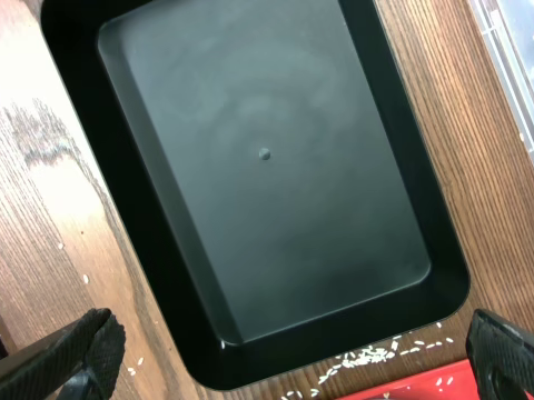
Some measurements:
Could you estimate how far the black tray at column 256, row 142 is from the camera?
10.0 inches
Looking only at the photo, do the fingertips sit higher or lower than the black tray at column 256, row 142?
lower
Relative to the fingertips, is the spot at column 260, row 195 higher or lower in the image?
higher
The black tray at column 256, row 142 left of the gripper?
yes
